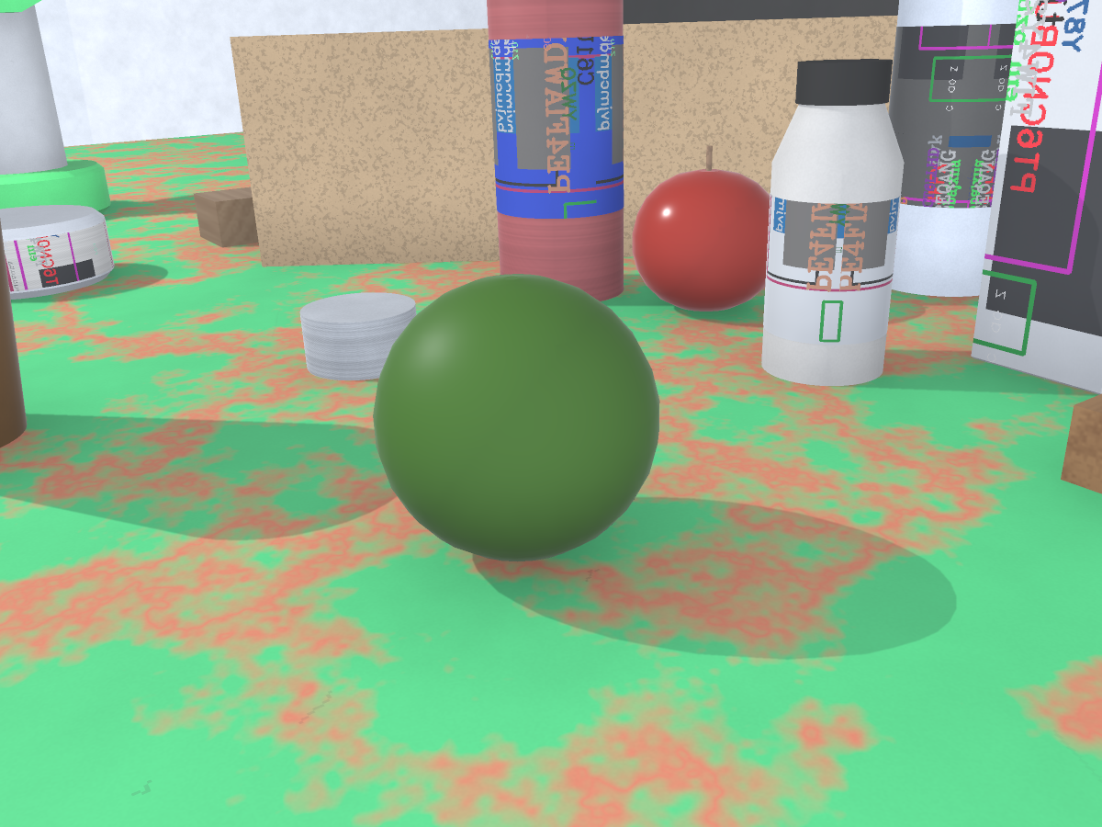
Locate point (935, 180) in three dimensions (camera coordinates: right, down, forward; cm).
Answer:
(16.9, -10.2, 42.7)

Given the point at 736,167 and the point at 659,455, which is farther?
the point at 736,167

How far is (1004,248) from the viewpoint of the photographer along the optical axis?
1.114 feet

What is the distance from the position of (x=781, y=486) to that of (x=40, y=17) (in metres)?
3.04

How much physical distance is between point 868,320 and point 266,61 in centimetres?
34.3

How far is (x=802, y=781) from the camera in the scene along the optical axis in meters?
0.16

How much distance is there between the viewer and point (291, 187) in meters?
0.53

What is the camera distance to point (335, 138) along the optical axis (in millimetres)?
517

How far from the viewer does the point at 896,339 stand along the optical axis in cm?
38.5

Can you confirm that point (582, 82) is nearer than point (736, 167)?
Yes

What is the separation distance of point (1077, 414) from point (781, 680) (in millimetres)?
128

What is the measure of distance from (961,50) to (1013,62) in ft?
0.30

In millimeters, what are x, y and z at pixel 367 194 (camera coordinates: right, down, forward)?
(-100, -119, 527)

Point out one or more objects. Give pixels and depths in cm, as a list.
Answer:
- block (227, 217): 59.3 cm
- ball (516, 417): 19.5 cm

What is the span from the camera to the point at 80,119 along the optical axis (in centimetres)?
281.5

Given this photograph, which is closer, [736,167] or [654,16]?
[736,167]

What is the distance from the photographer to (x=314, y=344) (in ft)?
1.18

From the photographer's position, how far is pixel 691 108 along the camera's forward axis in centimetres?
51.0
